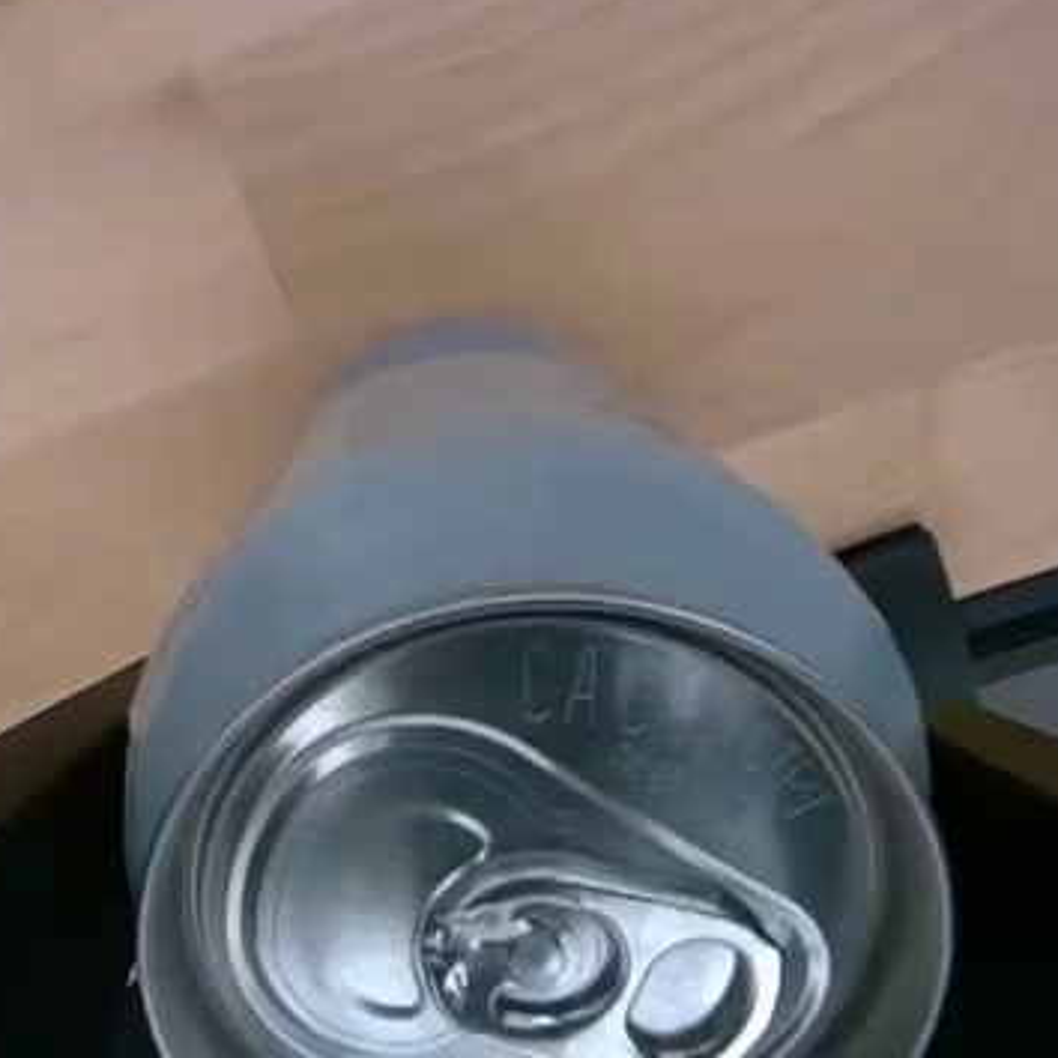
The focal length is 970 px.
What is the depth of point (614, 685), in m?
0.07
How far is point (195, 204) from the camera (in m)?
0.17
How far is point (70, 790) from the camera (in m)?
0.08
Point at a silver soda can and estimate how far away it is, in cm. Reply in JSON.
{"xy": [503, 605], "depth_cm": 6.4}
